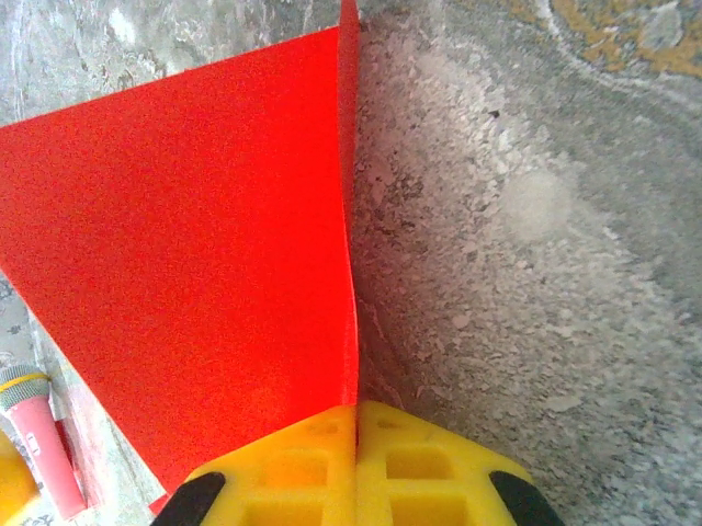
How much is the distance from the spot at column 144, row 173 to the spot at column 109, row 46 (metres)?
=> 0.143 meters
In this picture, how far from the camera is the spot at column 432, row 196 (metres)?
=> 0.087 meters
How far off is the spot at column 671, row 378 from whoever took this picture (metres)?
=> 0.062 meters
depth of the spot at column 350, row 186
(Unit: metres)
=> 0.100 meters
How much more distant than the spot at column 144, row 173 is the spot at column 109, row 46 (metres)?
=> 0.097 meters
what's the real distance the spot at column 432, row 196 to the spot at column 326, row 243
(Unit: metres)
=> 0.031 meters
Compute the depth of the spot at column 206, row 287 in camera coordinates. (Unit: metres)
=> 0.109 meters
